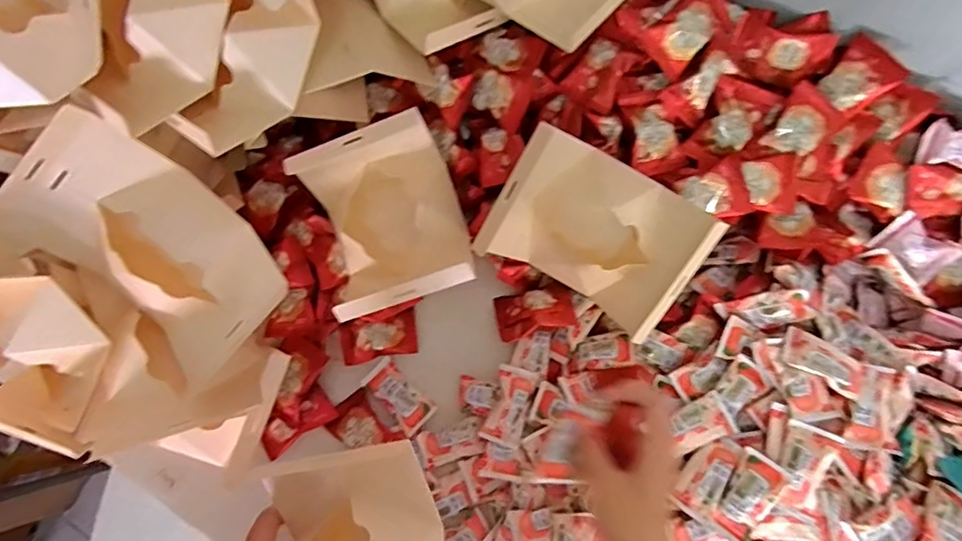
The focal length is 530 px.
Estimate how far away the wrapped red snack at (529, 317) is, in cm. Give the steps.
Opposite edges: (496, 322), (572, 303)
Real span: about 8.0 cm
Span in the image = sqrt((572 - 496)^2 + (322 - 303)^2) = 78 px
Distance = focal length * real span / span in the image = 530 * 8.0 / 78 = 54.4 cm
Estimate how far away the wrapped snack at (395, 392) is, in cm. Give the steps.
Opposite edges: (369, 372), (422, 425)
Real span: about 7.6 cm
Span in the image = sqrt((422 - 369)^2 + (425 - 372)^2) = 75 px
Distance = focal length * real span / span in the image = 530 * 7.6 / 75 = 53.7 cm
